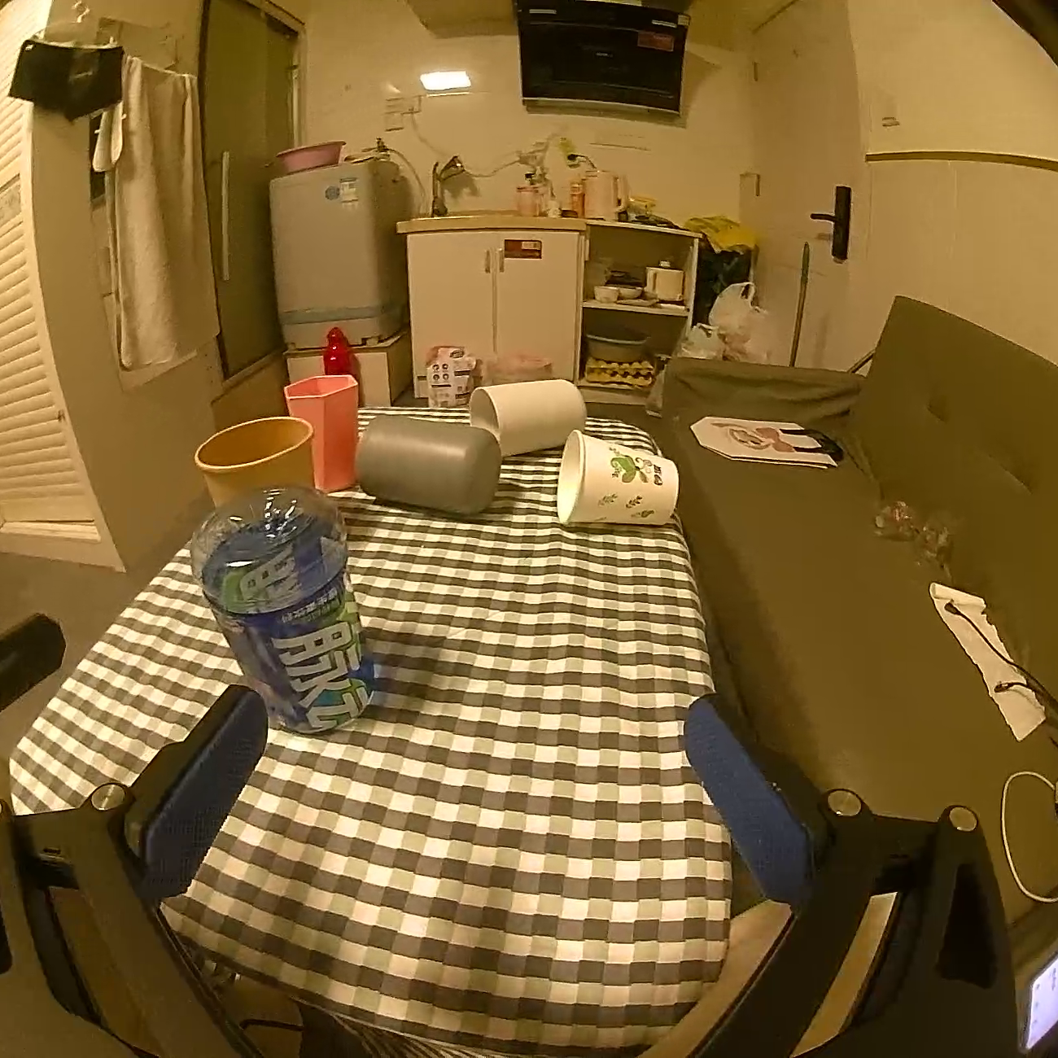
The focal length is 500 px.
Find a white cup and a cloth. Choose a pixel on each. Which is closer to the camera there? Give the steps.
White cup: pixel (607, 483), depth ~ 34.6 cm
Cloth: pixel (494, 861), depth ~ 17.9 cm
Compare the depths: 17.9 < 34.6
Closer: cloth
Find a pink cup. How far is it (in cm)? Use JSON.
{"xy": [322, 402], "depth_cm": 38.5}
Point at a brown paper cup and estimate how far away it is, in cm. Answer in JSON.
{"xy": [268, 461], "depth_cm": 30.0}
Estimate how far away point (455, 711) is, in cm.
24.7
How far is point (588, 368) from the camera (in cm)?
202.8
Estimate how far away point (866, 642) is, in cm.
51.7
